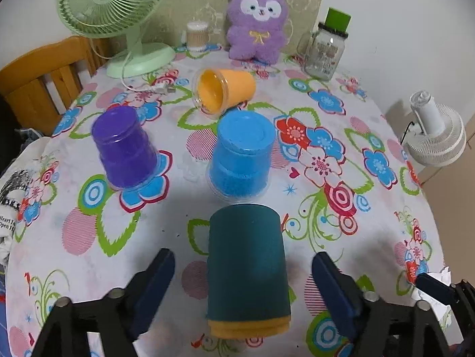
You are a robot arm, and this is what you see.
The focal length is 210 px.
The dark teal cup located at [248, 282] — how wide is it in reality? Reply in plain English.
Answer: Best guess: 0.061 meters.
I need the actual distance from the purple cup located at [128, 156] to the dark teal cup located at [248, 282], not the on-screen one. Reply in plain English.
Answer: I'd say 0.164 meters.
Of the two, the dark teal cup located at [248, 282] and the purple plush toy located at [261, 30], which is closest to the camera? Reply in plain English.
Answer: That's the dark teal cup.
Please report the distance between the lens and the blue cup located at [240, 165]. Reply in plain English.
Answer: The camera is 0.185 meters from the blue cup located at [240, 165].
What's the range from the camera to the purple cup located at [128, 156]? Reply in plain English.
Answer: Close to 0.186 meters.
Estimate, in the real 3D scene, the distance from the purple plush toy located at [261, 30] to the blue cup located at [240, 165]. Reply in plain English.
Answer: The distance is about 0.368 meters.
